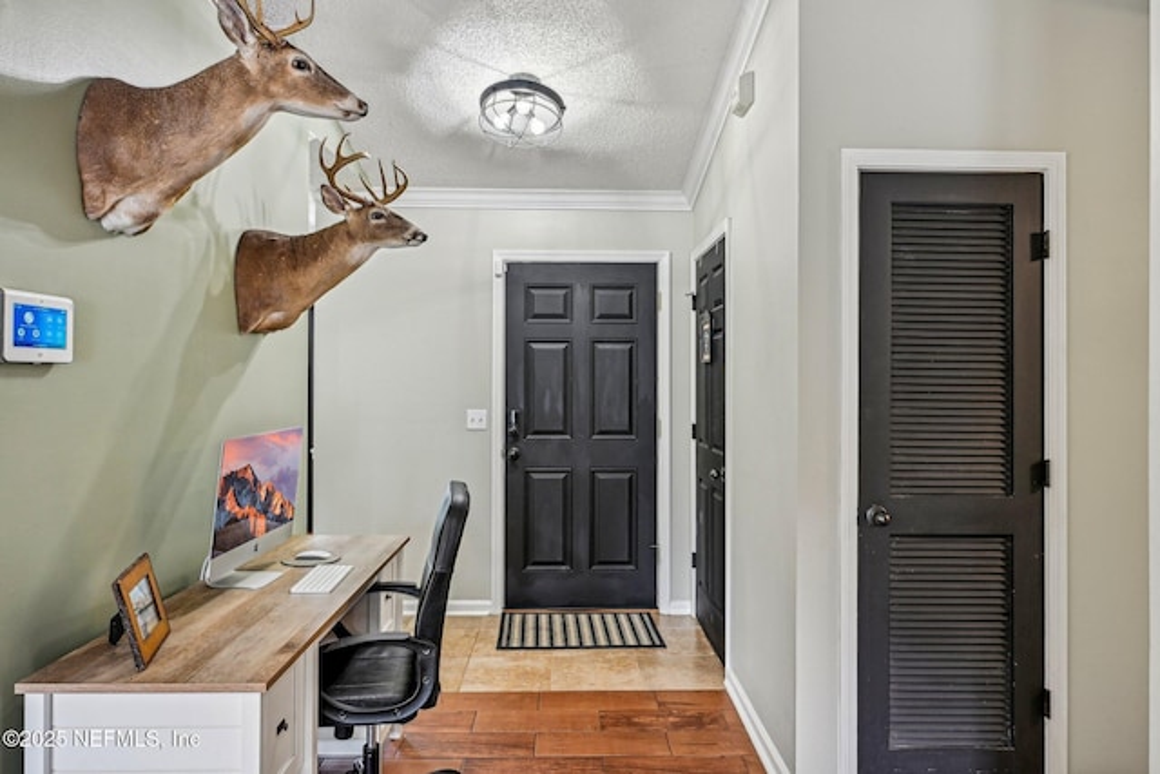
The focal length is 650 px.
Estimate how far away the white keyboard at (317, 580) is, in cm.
200.6
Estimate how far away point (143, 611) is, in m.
1.429
